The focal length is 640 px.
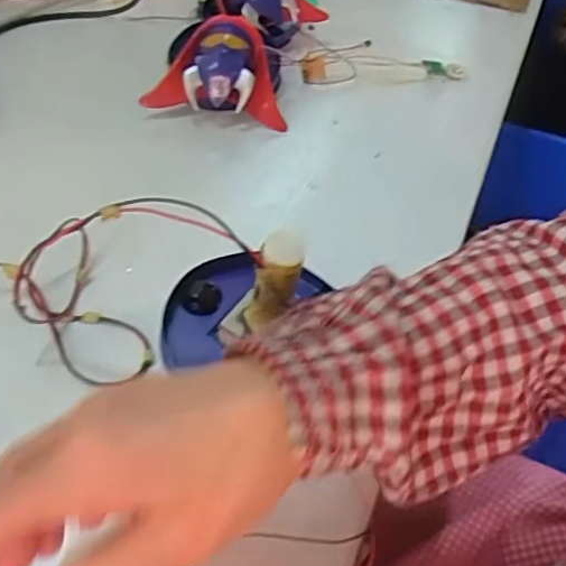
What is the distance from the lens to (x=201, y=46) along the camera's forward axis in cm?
55.9

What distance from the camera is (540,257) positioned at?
0.936ft

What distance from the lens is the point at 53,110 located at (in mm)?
599

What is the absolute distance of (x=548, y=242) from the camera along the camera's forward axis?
29.1cm

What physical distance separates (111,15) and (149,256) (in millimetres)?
404

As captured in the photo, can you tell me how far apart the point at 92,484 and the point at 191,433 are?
0.117 ft

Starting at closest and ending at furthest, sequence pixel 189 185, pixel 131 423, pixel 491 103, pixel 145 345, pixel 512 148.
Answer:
pixel 131 423 → pixel 145 345 → pixel 189 185 → pixel 491 103 → pixel 512 148

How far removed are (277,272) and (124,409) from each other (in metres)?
0.12

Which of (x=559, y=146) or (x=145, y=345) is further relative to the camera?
(x=559, y=146)

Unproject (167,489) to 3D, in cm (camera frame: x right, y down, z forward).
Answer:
(-3.8, 6.7, 21.5)

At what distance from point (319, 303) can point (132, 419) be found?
105 mm

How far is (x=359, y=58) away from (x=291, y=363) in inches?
20.21

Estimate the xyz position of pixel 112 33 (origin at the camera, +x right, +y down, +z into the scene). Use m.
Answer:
(-0.187, -0.274, 0.687)

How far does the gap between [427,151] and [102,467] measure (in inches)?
17.40

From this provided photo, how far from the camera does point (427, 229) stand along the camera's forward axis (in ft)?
1.93

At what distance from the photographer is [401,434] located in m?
0.23

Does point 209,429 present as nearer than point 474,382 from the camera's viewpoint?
Yes

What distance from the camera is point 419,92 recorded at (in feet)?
2.09

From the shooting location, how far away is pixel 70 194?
56.3cm

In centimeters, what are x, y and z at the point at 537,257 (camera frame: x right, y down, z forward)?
(11.4, -1.2, 28.6)

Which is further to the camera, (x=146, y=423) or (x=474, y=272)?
(x=474, y=272)

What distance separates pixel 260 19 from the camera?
2.124 feet

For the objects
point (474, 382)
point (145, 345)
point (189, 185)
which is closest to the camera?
point (474, 382)
